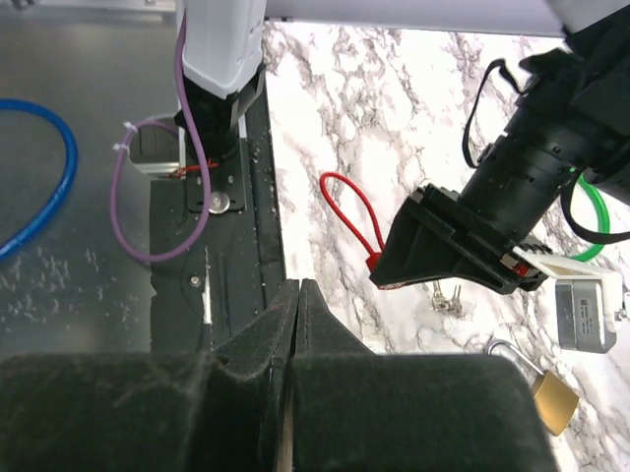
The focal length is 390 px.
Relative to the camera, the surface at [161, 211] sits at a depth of 460 millimetres.
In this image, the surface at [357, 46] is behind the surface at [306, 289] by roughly 495 millimetres.
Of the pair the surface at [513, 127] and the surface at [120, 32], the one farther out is the surface at [120, 32].
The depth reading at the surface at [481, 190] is 269 millimetres.
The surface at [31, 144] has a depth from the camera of 464 millimetres.
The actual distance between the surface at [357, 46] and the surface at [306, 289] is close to 599 millimetres.
